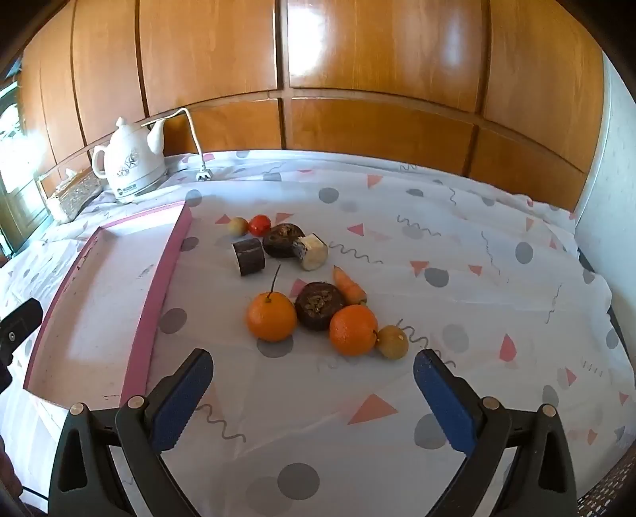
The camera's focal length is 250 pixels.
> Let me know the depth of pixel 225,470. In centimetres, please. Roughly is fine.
12 cm
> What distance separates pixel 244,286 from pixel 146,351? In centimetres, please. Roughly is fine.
12 cm
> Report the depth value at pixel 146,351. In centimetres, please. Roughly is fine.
17 cm
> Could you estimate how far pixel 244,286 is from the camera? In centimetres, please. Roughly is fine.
24 cm
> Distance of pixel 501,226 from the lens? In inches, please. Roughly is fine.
12 in
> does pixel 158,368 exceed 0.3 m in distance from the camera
no
